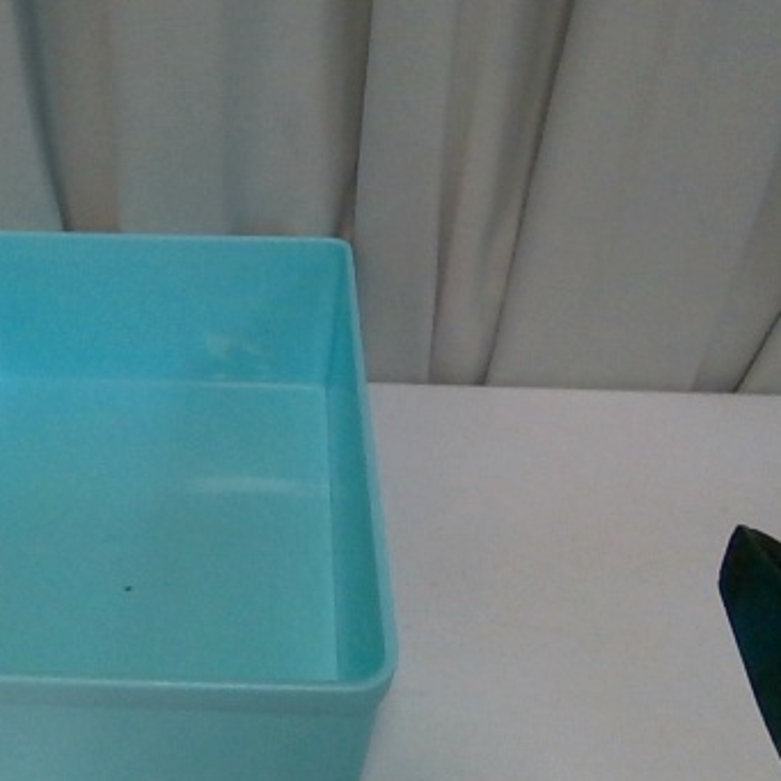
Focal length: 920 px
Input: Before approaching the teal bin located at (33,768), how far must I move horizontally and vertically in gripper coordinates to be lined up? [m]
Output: Move the gripper 0.081 meters left and 0.195 meters down.
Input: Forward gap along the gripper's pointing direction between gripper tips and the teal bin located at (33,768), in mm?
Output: It's 108 millimeters.
